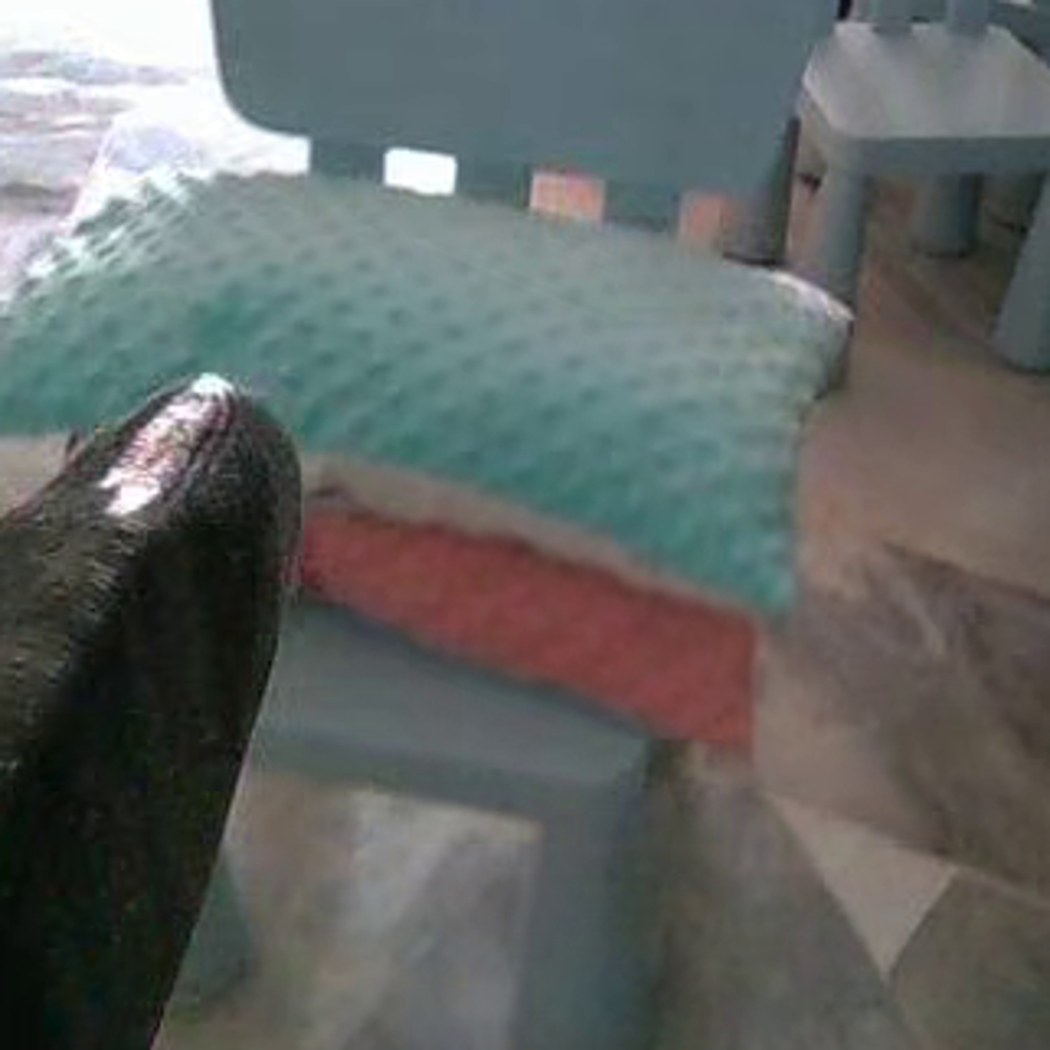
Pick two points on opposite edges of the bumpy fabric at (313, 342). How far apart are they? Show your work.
Actual size ≈ 41.2 cm
Edges: (25, 283), (797, 441)
Size in the image = √((797 - 25)² + (441 - 283)²) = 788 px
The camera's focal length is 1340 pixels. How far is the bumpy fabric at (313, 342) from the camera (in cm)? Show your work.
Depth = focal length × actual size / size in the image = 1340 × 41.2 / 788 = 70.1 cm
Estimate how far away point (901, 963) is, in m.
0.93
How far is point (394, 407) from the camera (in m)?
0.65
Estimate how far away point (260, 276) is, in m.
0.69
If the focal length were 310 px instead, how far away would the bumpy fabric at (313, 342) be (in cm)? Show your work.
Depth = focal length × actual size / size in the image = 310 × 41.2 / 788 = 16.2 cm
